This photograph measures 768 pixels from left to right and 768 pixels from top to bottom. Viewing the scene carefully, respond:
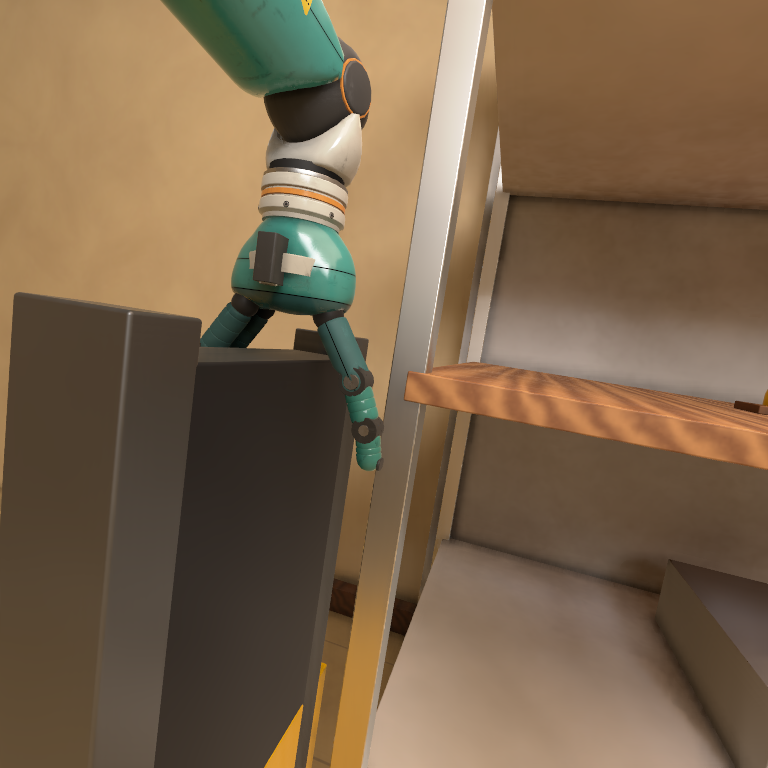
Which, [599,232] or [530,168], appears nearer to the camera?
[530,168]

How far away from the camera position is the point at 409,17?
1.287m

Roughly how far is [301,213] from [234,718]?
33.8 cm

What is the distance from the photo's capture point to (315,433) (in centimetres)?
34.2

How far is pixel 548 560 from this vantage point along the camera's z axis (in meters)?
1.145

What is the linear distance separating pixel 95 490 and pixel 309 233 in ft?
0.632

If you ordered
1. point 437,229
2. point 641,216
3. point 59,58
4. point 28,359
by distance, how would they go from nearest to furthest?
point 28,359 < point 437,229 < point 641,216 < point 59,58

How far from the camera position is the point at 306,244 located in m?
0.286

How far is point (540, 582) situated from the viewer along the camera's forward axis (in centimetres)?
104.6

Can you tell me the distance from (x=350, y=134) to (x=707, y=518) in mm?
1190

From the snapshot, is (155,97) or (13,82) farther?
(13,82)

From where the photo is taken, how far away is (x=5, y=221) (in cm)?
178.3

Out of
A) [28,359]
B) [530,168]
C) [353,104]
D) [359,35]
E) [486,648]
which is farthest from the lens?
[359,35]

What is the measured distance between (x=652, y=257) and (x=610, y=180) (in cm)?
22.4

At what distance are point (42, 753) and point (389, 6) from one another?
5.578 ft

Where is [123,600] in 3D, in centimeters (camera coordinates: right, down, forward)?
(-10.7, 8.9, 18.1)

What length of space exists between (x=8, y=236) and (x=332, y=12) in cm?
153.1

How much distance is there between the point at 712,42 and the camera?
52.1cm

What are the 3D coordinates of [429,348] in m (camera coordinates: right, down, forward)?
(0.044, -0.034, 0.425)

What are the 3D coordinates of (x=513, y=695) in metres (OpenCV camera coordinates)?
(0.202, 0.485, 0.685)

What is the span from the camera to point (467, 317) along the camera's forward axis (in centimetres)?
116.5

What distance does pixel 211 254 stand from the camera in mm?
1523

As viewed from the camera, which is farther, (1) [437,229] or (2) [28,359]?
(1) [437,229]
